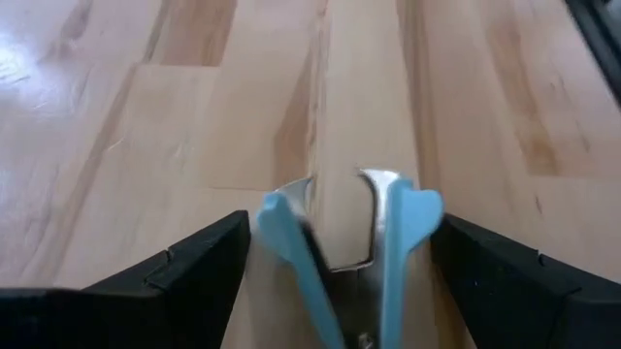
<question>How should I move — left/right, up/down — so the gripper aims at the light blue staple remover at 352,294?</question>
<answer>0.1 cm to the right, 0.5 cm down</answer>
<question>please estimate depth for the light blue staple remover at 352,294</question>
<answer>8.8 cm</answer>
